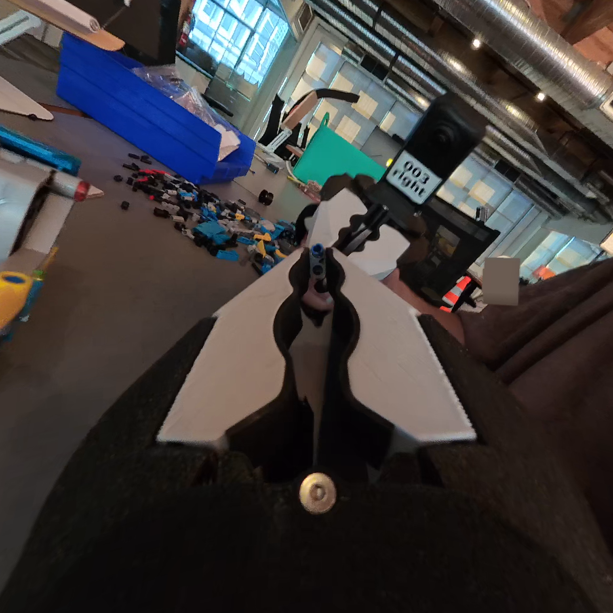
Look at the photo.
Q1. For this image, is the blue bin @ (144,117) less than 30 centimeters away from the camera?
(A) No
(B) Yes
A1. (A) No

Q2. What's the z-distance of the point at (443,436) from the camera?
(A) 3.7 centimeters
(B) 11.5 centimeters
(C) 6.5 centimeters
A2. (C) 6.5 centimeters

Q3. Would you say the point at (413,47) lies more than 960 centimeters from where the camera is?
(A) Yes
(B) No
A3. (B) No

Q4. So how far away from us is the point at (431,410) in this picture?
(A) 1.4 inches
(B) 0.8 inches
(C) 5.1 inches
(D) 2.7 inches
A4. (D) 2.7 inches

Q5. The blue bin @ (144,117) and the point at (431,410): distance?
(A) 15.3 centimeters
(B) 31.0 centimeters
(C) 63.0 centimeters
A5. (C) 63.0 centimeters

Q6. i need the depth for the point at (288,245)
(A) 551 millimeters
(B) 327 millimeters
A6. (A) 551 millimeters

